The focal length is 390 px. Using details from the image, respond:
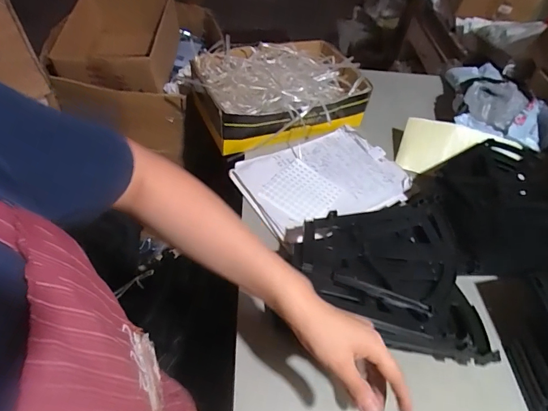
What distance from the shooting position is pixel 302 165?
2.584ft

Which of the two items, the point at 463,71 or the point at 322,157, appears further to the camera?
the point at 463,71

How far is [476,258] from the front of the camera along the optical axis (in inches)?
25.93

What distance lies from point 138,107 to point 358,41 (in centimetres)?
186.7

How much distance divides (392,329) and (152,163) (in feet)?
1.238

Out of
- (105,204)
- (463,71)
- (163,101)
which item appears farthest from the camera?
(463,71)

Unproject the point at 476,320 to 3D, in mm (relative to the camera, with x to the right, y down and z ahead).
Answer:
(296, 168, 564)

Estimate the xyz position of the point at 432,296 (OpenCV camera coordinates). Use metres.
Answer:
(0.236, 0.136, 0.574)

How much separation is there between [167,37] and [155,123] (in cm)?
30.7

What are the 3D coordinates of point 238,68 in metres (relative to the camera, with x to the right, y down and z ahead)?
(-0.079, -0.302, 0.848)

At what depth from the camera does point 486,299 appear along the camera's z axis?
64.4 centimetres

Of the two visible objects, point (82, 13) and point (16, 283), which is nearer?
point (16, 283)

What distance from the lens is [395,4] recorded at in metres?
2.287

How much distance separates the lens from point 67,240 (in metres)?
0.262

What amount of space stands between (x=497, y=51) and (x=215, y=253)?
117.4cm

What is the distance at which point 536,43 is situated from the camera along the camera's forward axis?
93.4 centimetres

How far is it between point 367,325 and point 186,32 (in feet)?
3.679

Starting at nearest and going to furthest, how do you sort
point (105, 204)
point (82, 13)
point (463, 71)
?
point (105, 204), point (463, 71), point (82, 13)

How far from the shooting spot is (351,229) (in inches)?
24.60

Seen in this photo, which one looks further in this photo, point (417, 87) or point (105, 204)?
point (417, 87)

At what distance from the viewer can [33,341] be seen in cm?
19.7

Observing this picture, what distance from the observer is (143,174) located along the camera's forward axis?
0.409 metres

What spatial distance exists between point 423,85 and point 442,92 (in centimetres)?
6.4
